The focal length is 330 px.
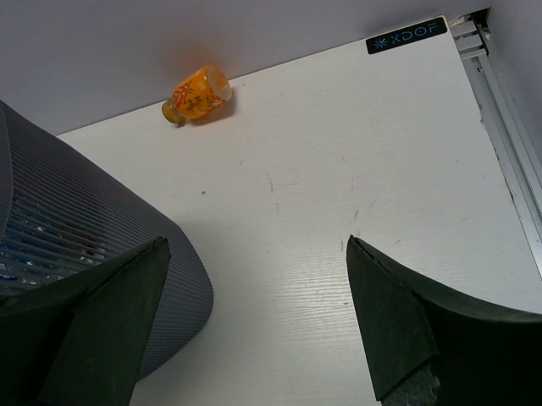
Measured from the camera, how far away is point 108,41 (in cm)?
51.2

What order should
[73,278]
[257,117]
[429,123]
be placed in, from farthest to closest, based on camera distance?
1. [257,117]
2. [429,123]
3. [73,278]

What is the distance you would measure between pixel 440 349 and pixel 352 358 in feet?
1.040

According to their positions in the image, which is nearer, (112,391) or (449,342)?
(449,342)

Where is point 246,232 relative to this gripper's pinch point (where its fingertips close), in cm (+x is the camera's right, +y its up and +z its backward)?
(-2.8, -1.7, -30.8)

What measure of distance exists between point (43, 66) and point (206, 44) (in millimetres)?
283

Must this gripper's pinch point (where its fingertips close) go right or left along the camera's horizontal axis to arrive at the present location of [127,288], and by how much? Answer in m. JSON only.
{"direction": "left", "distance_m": 0.041}

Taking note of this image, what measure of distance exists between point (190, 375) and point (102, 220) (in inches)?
9.36

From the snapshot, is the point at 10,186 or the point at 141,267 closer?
the point at 141,267

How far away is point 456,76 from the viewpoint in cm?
43.4

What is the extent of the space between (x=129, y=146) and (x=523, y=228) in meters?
0.611

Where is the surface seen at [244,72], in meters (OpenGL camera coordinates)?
(-0.047, 0.235, -0.571)

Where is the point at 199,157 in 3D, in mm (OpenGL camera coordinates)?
(-117, 82, -542)

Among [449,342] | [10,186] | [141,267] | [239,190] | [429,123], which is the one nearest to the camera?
[449,342]

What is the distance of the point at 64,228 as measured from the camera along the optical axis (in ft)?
0.776

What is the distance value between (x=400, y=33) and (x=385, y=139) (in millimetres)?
189

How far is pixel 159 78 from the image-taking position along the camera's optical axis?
579 millimetres

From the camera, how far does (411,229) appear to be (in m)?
0.380

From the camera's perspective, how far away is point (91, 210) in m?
0.276

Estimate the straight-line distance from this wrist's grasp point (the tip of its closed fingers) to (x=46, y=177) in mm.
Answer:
187

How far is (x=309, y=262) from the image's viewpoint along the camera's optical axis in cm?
40.9

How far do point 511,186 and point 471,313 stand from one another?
377 mm

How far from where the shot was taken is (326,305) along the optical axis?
1.250ft

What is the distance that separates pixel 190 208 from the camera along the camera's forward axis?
1.668ft

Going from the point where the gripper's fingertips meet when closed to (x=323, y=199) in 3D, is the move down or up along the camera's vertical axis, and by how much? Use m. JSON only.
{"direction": "up", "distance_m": 0.028}

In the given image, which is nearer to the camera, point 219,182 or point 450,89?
point 450,89

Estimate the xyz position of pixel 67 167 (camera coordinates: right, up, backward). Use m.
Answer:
(-0.172, 0.034, -0.278)
